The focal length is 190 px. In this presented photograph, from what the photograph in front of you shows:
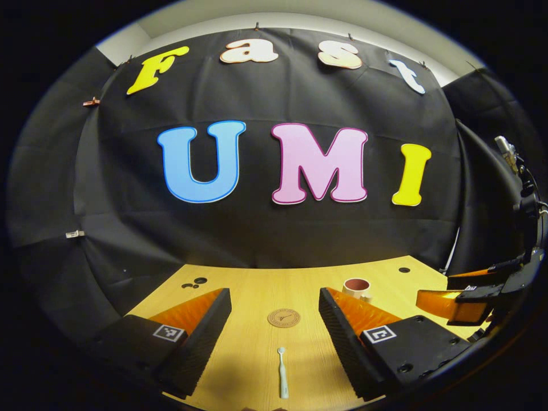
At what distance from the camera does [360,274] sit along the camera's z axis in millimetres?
629

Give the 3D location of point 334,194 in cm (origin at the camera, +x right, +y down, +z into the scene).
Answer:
(21.9, -4.4, 64.1)

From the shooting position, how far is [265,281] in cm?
62.8

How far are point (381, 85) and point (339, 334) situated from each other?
0.928m

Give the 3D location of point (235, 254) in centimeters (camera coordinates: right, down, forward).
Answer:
(-15.7, 22.6, 70.5)

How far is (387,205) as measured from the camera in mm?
658

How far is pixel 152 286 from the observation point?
612mm

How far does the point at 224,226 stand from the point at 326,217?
0.385m

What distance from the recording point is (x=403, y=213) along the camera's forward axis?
66.8cm

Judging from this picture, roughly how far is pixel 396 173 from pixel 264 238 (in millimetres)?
619

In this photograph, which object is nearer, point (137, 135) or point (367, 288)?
point (367, 288)

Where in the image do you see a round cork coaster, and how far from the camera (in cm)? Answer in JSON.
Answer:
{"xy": [283, 318], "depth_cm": 41.0}

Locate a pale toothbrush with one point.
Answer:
[282,372]

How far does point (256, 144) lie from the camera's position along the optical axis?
1.929 feet

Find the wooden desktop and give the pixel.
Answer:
(254,354)

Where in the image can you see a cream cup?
[357, 287]

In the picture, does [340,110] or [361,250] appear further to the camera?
[361,250]

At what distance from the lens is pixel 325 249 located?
70.4 cm

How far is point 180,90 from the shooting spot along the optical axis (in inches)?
20.63

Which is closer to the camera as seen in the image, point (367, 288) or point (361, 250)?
point (367, 288)

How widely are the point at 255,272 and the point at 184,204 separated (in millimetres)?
415
